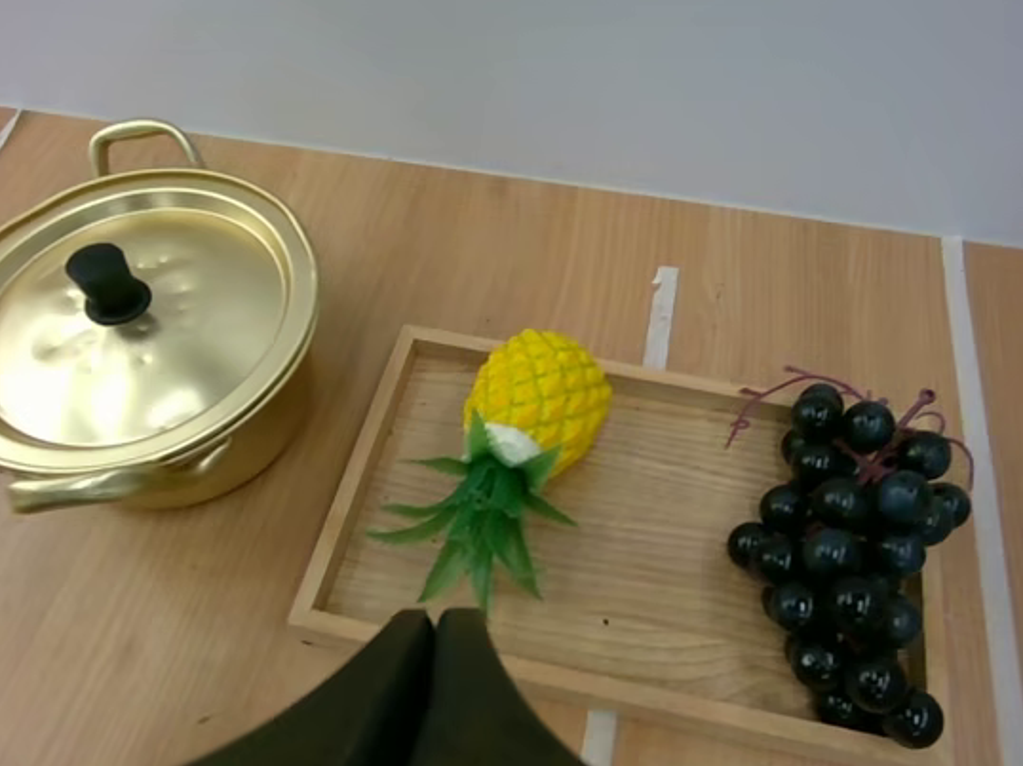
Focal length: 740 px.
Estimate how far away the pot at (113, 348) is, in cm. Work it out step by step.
Physical span ≈ 16.4 cm
Edges: (2, 468), (281, 204)
Span in pixels = √((281 - 2)² + (468 - 204)²) = 384 px
Distance = focal length · physical span / span in pixels = 740 · 16.4 / 384 = 31.6 cm
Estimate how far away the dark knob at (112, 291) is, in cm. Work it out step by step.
Physical span ≈ 3.3 cm
Edges: (90, 246), (128, 322)
Span in pixels = √((128 - 90)² + (322 - 246)²) = 85 px
Distance = focal length · physical span / span in pixels = 740 · 3.3 / 85 = 28.7 cm
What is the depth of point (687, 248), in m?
0.436
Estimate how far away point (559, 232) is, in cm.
44.4
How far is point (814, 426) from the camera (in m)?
0.316
